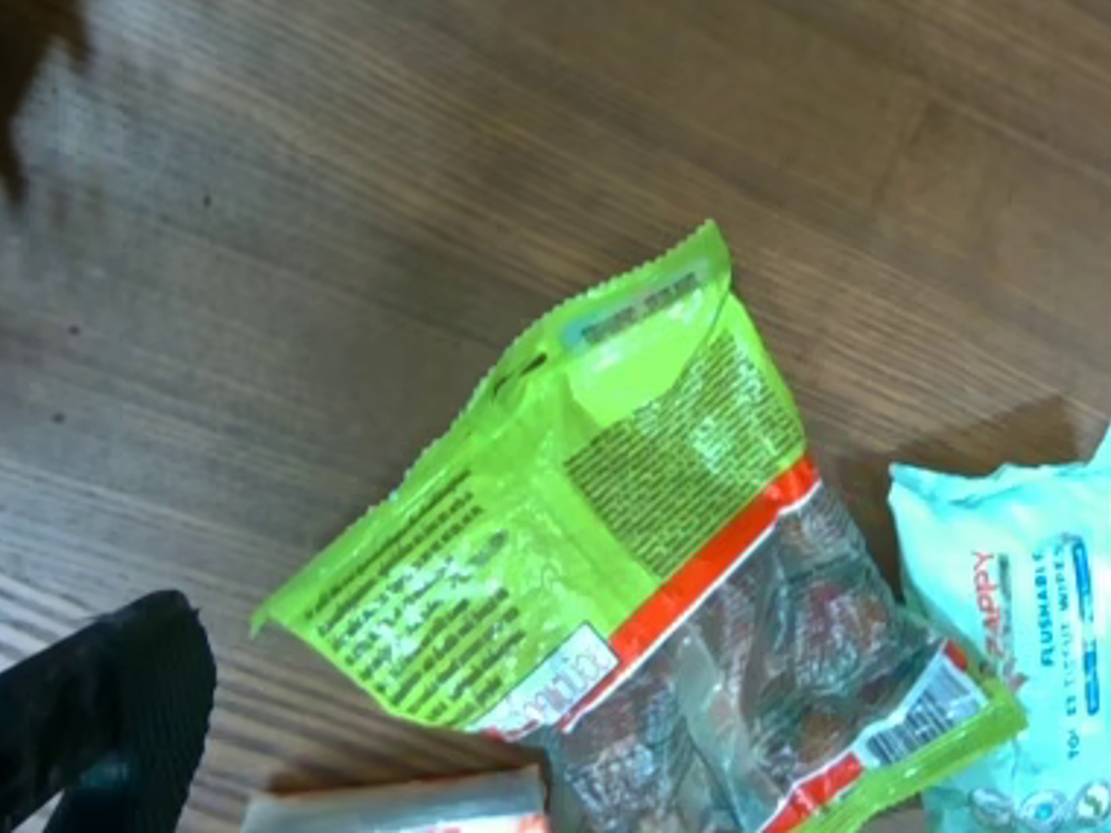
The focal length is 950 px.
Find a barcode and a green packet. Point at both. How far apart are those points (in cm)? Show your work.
Barcode: pixel (948, 702), depth: about 25.6 cm
Green packet: pixel (603, 597), depth: about 22.5 cm
Offset across the image: about 9.8 cm
Depth offset = 25.6 - 22.5 = 3.1 cm
Total distance = sqrt(offset across the image^2 + depth offset^2) = sqrt(9.8^2 + 3.1^2) = 10.3 cm
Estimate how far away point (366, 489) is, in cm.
25.1
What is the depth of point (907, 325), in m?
0.283
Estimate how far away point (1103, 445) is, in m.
0.280
